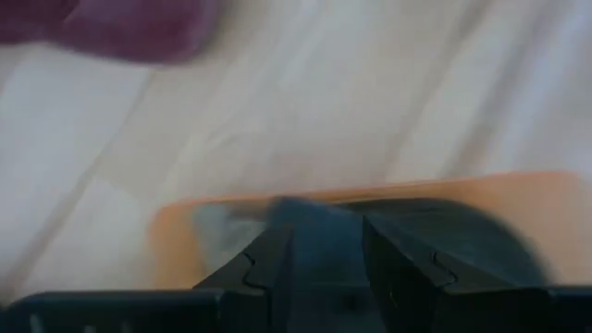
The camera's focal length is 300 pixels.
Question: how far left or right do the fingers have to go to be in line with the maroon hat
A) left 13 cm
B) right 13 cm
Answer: A

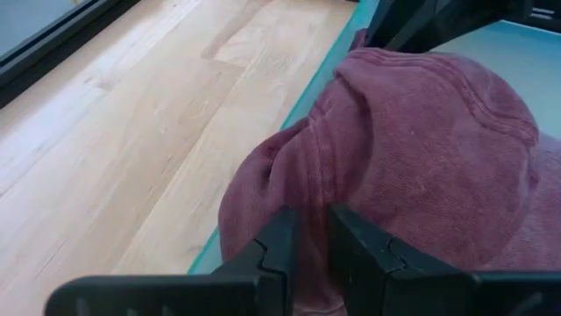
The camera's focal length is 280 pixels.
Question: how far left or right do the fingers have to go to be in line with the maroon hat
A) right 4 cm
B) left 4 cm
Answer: A

